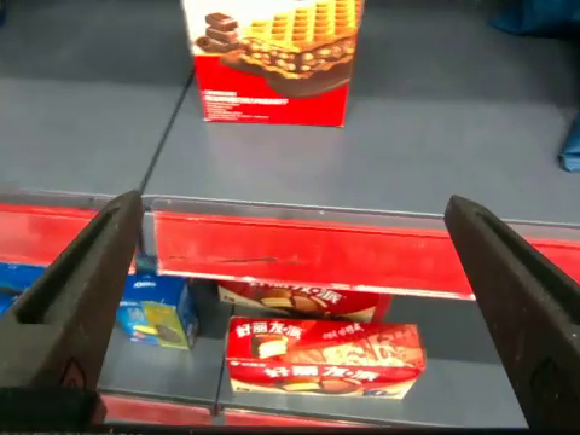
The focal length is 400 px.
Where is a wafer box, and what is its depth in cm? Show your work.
Position in the image: (273, 61)
Edges: (193, 63), (353, 63)
Size in pixels = 353 − 193 = 160 px
True size ≈ 10.6 cm
Distance from the camera = focal length × true size ÷ size in pixels = 400 × 10.6 ÷ 160 = 26.5 cm
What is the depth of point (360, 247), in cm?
24.2
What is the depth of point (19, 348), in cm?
6.9
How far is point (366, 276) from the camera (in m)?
0.250
